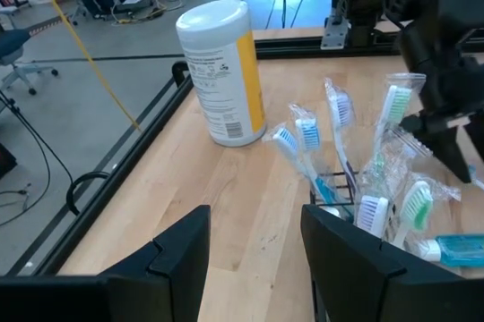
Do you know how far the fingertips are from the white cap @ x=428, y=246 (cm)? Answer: About 29.2 cm from the white cap @ x=428, y=246.
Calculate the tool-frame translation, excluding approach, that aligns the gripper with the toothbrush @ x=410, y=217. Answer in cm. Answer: The gripper should go 10.4 cm to the right and 3.8 cm down.
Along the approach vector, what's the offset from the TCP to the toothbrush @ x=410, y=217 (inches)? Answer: Roughly 2.4 in.
